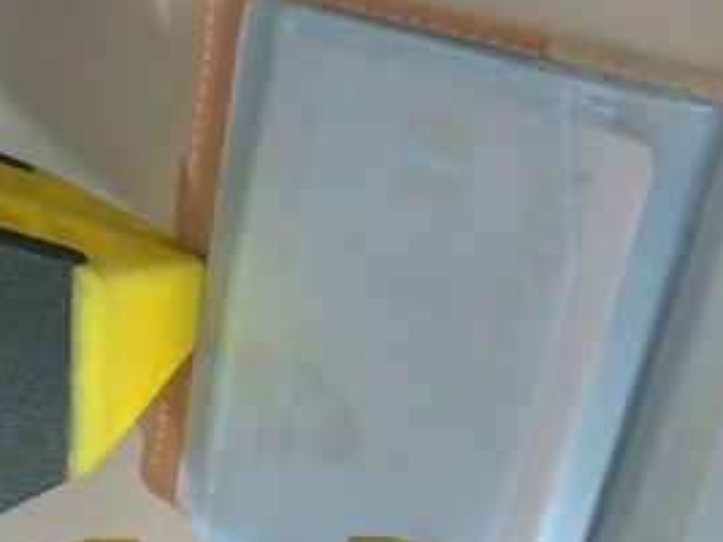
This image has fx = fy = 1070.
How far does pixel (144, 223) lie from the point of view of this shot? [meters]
I'd estimate 0.187 m.
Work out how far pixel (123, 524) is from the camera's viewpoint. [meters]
That's 0.218 m.
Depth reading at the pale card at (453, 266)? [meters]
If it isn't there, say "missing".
Maybe 0.145 m.
